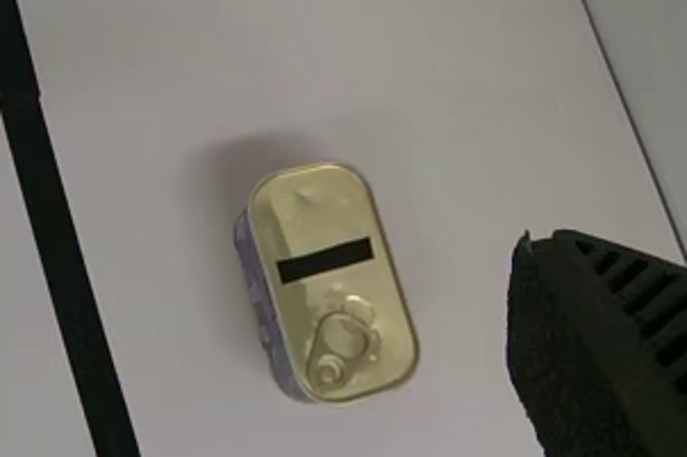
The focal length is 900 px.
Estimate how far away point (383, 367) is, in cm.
37.1
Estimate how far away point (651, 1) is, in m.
0.459
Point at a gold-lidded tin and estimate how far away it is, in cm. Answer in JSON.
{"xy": [335, 326], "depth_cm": 37.2}
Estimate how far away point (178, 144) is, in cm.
42.5
